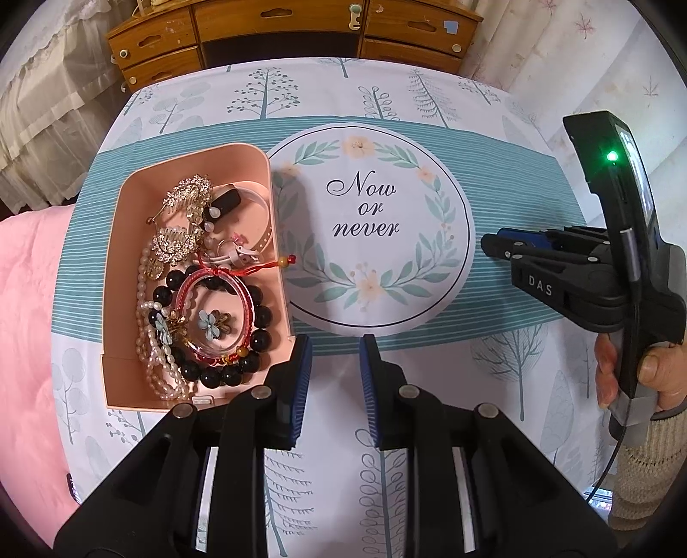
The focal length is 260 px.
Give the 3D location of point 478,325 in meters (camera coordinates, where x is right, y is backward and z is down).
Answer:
(0.113, -0.186, 0.044)

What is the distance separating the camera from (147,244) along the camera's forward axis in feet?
0.58

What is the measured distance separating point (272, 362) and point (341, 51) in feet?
2.81

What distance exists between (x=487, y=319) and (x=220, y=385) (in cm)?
20.8

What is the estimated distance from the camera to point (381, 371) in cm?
9.1

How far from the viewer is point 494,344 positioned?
0.597ft

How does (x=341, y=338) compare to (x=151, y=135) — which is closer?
(x=341, y=338)

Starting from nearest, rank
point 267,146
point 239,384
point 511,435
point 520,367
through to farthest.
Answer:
point 511,435
point 239,384
point 520,367
point 267,146

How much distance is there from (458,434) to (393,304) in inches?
5.00

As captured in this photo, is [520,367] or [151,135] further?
[151,135]

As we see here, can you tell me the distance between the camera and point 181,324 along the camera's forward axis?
0.482 feet

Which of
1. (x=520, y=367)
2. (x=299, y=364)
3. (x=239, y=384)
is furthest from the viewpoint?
(x=520, y=367)

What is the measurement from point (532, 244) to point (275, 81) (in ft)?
1.09

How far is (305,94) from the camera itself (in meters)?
0.26

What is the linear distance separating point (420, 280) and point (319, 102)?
0.22 metres

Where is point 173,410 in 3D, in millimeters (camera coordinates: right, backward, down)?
(-51, -62, 44)

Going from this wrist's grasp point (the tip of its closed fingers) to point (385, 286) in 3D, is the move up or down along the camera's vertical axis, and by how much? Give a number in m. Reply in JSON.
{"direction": "up", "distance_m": 0.022}

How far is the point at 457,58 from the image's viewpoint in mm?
579

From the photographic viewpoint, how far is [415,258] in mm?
200

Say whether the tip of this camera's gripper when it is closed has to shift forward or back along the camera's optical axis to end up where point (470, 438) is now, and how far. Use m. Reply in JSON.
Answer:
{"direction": "back", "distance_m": 0.070}

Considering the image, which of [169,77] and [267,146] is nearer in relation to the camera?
[267,146]

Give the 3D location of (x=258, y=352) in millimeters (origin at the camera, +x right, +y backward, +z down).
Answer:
(-51, -160, 53)

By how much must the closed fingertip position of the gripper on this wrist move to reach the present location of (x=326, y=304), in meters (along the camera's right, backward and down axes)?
(-0.007, -0.053, -0.010)

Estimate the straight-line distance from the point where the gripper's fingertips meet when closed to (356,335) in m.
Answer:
0.05

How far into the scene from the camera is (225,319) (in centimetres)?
17.1

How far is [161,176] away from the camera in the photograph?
0.17 meters

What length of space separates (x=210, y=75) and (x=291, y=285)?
13.21 inches
